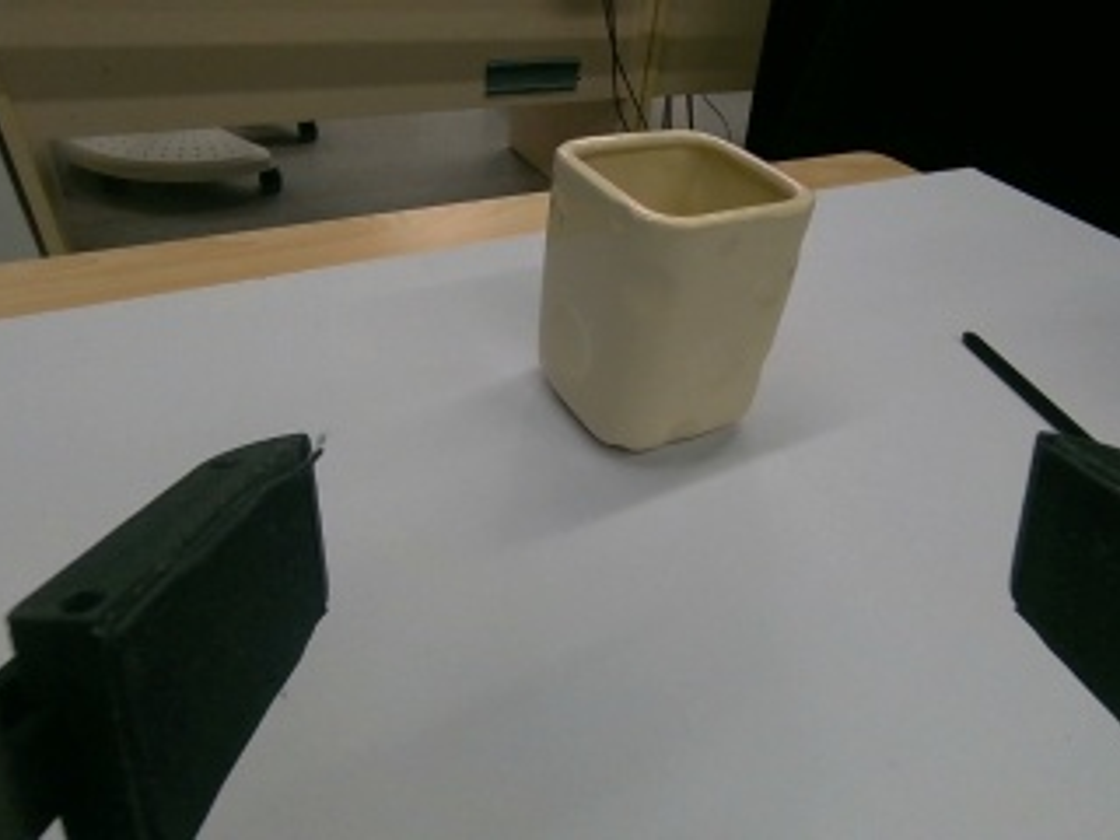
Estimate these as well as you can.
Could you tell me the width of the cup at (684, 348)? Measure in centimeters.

9.4 cm

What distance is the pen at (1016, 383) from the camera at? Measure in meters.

0.398 m

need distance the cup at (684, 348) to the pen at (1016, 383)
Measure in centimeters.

22.5 cm

